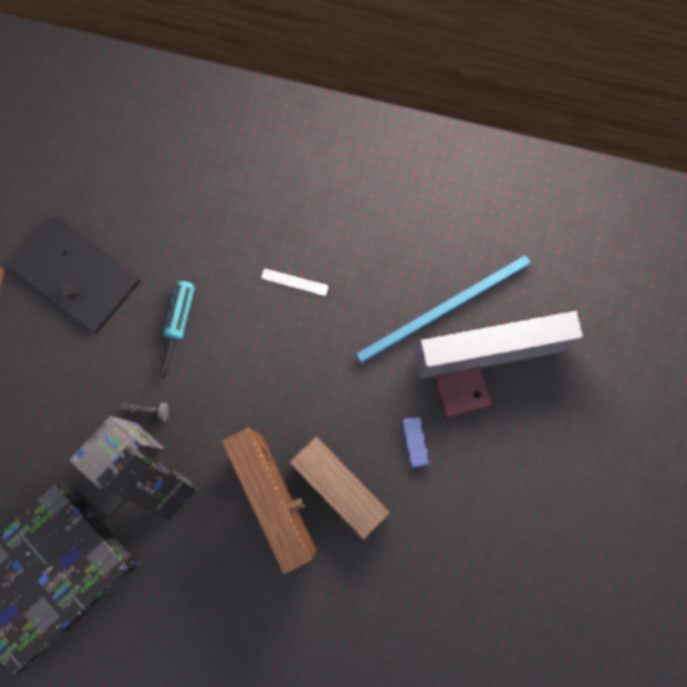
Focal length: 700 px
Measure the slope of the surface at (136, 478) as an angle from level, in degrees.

62

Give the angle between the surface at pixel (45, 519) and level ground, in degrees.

0

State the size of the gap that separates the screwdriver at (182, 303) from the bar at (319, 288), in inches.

4

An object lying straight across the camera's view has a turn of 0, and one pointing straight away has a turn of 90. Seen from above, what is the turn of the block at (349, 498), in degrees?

46

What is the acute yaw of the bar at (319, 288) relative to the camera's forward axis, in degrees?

70

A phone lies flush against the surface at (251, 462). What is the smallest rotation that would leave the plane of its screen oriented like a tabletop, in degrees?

1

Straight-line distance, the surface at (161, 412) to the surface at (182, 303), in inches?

6

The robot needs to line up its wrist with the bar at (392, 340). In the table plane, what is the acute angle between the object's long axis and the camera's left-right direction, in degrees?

30

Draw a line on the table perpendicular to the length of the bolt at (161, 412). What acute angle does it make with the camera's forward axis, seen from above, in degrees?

6

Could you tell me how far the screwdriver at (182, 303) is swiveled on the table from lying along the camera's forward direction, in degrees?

16

